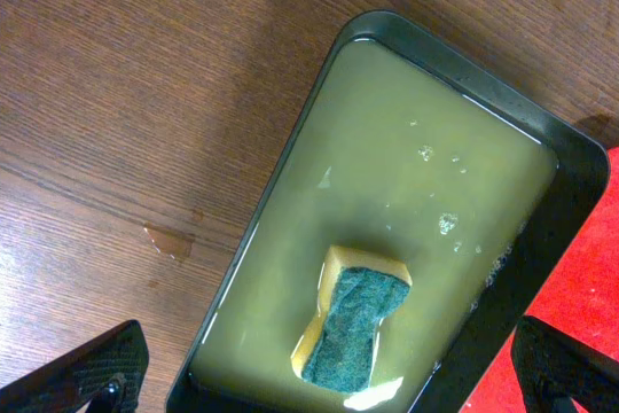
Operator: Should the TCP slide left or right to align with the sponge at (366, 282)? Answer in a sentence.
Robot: The side of the gripper that the sponge at (366, 282) is on is the right.
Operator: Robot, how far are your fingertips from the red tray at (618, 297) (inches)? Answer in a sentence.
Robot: The gap from the gripper tips to the red tray at (618, 297) is around 12.6 in.
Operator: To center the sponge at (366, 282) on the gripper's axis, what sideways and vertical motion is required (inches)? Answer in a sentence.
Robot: To center the sponge at (366, 282) on the tool axis, the gripper moves 0.8 in to the right and 2.8 in down.
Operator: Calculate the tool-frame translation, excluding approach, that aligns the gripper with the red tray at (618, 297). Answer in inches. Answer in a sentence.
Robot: In the tool frame, pointing the fingers straight at the red tray at (618, 297) calls for a shift of 9.3 in to the right and 5.1 in down.
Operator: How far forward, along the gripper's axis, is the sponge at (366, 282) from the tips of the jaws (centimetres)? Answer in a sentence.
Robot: The approach depth from the fingertips to the sponge at (366, 282) is about 11.6 cm.
